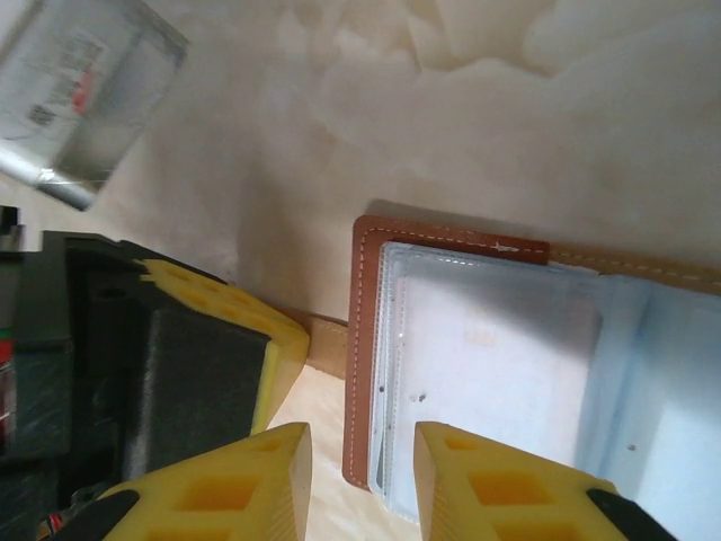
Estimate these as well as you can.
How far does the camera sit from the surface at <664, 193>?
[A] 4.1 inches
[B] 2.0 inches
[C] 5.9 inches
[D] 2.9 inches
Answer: A
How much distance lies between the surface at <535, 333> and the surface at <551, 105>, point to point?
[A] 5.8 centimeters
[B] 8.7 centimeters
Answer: A
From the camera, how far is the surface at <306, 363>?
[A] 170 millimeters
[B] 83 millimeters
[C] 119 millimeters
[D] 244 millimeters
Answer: A
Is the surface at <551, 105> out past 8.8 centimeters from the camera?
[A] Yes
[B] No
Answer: A
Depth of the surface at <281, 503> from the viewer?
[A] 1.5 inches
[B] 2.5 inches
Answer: B
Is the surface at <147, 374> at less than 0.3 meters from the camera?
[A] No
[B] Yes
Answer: B
